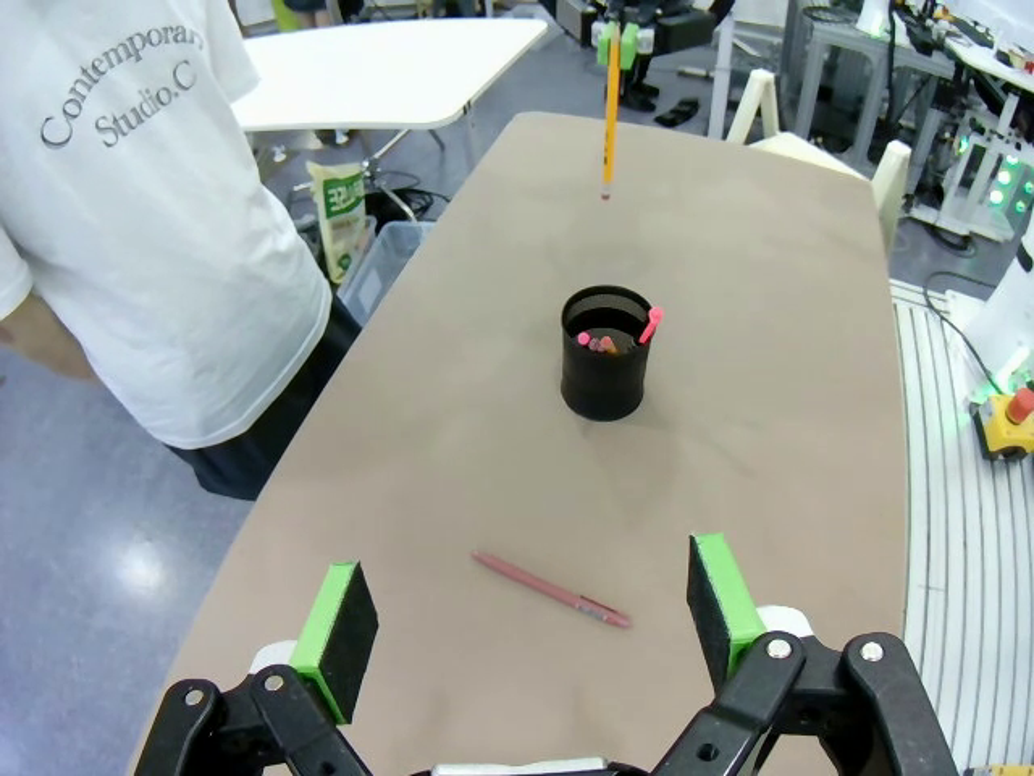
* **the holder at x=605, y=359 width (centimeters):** 7.4
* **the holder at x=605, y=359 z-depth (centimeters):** 48.2
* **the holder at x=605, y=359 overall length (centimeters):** 12.5
